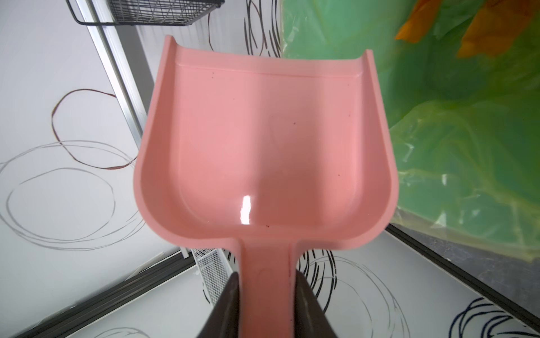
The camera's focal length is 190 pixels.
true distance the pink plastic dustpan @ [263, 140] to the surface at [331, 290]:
395 millimetres
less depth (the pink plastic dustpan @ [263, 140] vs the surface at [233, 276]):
the surface at [233, 276]
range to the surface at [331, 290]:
399 millimetres
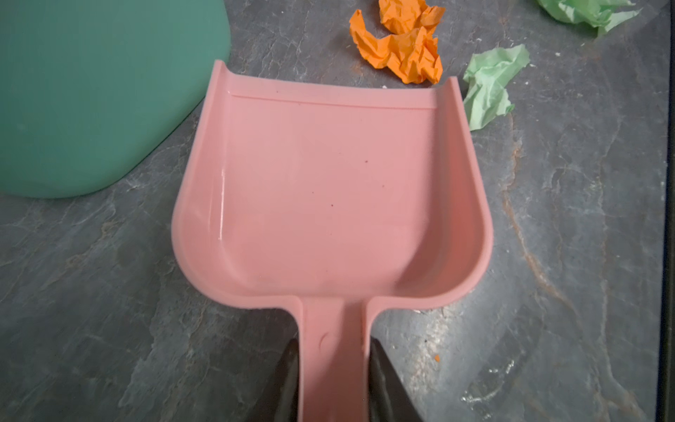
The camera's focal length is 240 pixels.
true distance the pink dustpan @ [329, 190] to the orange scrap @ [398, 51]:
158 millimetres
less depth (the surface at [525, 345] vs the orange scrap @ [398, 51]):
the surface at [525, 345]
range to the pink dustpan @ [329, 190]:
134 millimetres
